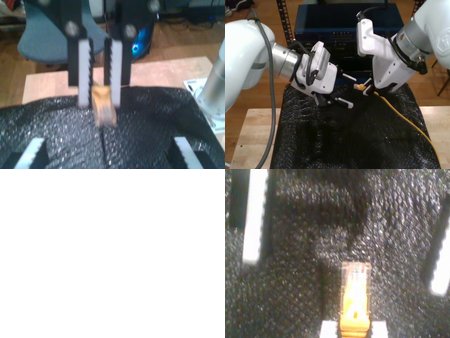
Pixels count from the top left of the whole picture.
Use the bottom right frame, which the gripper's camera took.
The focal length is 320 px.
Estimate, in the real 3D scene, the distance from point (373, 254) to point (438, 214). Roughly is fine.
=> Around 11 cm.
If I'm looking through this camera, how far away is point (438, 214)? Roughly is fine.
=> The depth is 43 cm.
distance camera point (433, 213)
Roughly is fine.
=> Point (433, 213) sits about 43 cm away.
What is the distance between point (250, 326) and point (433, 213), measured point to point? Roughly is fine.
=> Around 28 cm.
